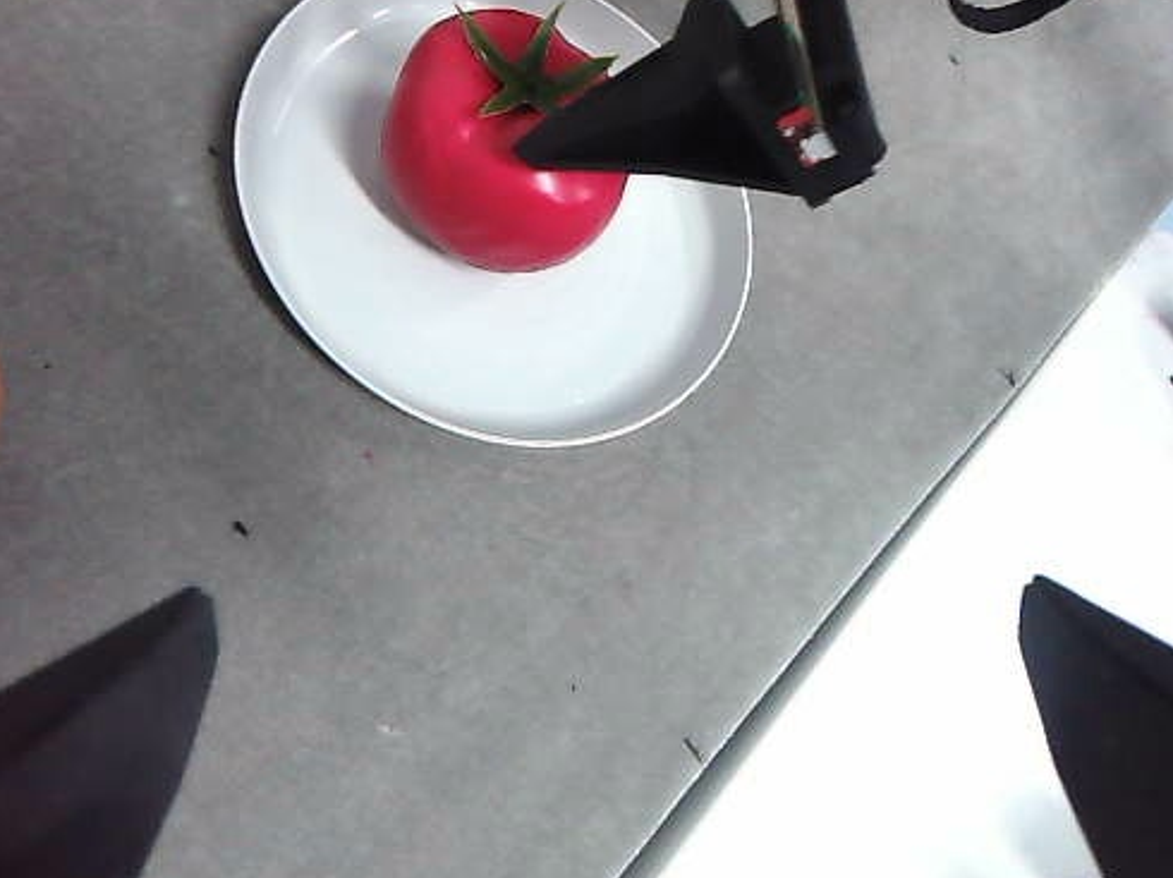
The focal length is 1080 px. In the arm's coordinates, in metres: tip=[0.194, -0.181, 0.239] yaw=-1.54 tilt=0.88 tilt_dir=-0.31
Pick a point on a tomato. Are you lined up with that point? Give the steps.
Tomato: at (496, 144)
Going straight down, the gripper lands at: (335, 777)
Offset right in the image ≈ 0.018 m
Offset up in the image ≈ 0.173 m
Image right, in the arm's axes = (cos(yaw), sin(yaw)) = (cos(-1.54), sin(-1.54)) = (0.031, -1.000)
Image up, in the arm's axes = (-sin(yaw), cos(yaw)) = (1.000, 0.031)
Move = offset right × image right + offset up × image up = 0.018 × (0.031, -1.000) + 0.173 × (1.000, 0.031) = (0.174, -0.013) m
Goal = tip + move = (0.194, -0.181) + (0.174, -0.013) = (0.368, -0.194) m
Length of the move = √(0.174² + (-0.013)²) = 0.174 m
Lined up (within 0.02 m)? 0.174 ≥ 0.02, so no
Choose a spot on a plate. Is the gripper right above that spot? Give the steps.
Plate: at (460, 374)
Going straight down, the gripper lands at: (335, 777)
Offset right in the image ≈ 0.026 m
Offset up in the image ≈ 0.124 m
Image right, in the arm's axes = (cos(yaw), sin(yaw)) = (cos(-1.54), sin(-1.54)) = (0.031, -1.000)
Image up, in the arm's axes = (-sin(yaw), cos(yaw)) = (1.000, 0.031)
Move = offset right × image right + offset up × image up = 0.026 × (0.031, -1.000) + 0.124 × (1.000, 0.031) = (0.125, -0.022) m
Goal = tip + move = (0.194, -0.181) + (0.125, -0.022) = (0.319, -0.203) m
Length of the move = √(0.125² + (-0.022)²) = 0.127 m
Lined up (within 0.02 m)? 0.127 ≥ 0.02, so no
